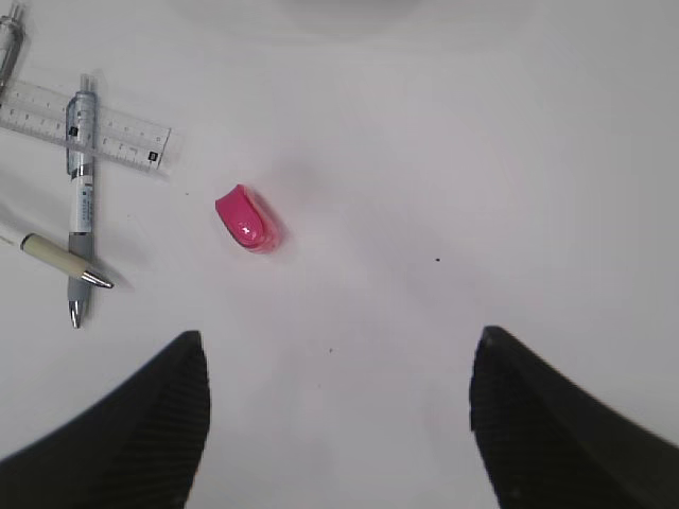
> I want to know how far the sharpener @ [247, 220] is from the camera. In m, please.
0.272m
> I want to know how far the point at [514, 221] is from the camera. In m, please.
0.297m
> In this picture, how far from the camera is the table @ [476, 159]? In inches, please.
11.8in
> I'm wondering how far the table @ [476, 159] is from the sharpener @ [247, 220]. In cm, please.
13.5cm
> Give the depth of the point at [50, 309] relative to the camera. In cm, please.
31.4cm
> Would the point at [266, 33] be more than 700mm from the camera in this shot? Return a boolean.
false
